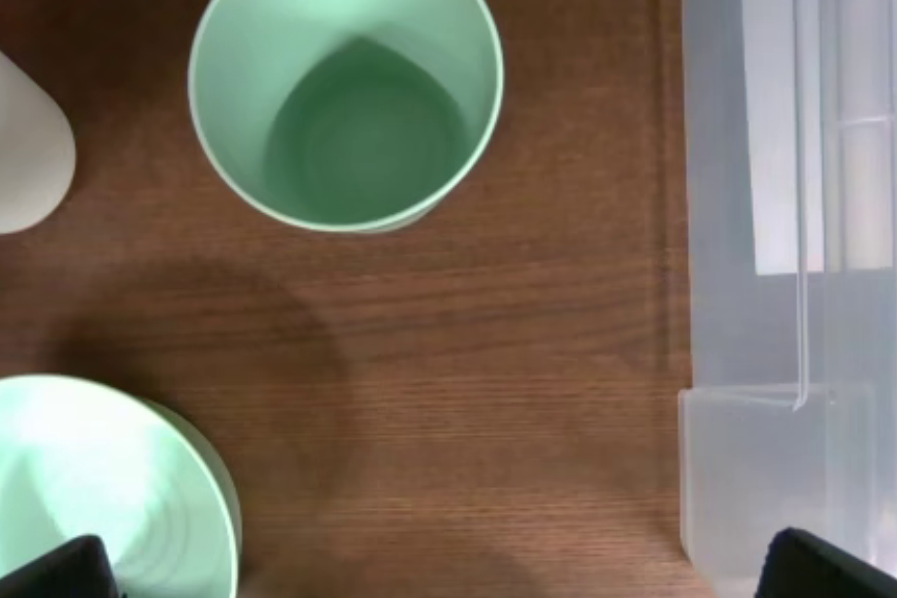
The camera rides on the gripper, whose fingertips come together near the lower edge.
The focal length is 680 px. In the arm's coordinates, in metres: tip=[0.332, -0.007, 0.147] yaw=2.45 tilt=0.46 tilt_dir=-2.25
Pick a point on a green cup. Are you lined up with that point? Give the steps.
Green cup: at (345, 59)
Going straight down, the gripper lands at: (447, 424)
Error right in the picture ≈ -0.036 m
Error up in the picture ≈ 0.126 m
Picture right, in the arm's axes = (cos(yaw), sin(yaw)) = (cos(2.45), sin(2.45)) = (-0.770, 0.638)
Picture up, in the arm's axes = (-sin(yaw), cos(yaw)) = (-0.638, -0.770)
Move = error right × picture right + error up × picture up = -0.036 × (-0.770, 0.638) + 0.126 × (-0.638, -0.770) = (-0.053, -0.120) m
Target = tip + move = (0.332, -0.007) + (-0.053, -0.120) = (0.279, -0.127) m
Distance to move = √((-0.053)² + (-0.120)²) = 0.131 m
Lined up (within 0.02 m)? 0.131 ≥ 0.02, so no
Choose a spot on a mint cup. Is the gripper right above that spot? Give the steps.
Mint cup: at (42, 461)
Going straight down, the gripper lands at: (447, 424)
Error right in the picture ≈ -0.150 m
Error up in the picture ≈ -0.014 m
Picture right, in the arm's axes = (cos(yaw), sin(yaw)) = (cos(2.45), sin(2.45)) = (-0.770, 0.638)
Picture up, in the arm's axes = (-sin(yaw), cos(yaw)) = (-0.638, -0.770)
Move = error right × picture right + error up × picture up = -0.150 × (-0.770, 0.638) + (-0.014) × (-0.638, -0.770) = (0.124, -0.085) m
Target = tip + move = (0.332, -0.007) + (0.124, -0.085) = (0.456, -0.092) m
Distance to move = √(0.124² + (-0.085)²) = 0.150 m
Lined up (within 0.02 m)? 0.150 ≥ 0.02, so no
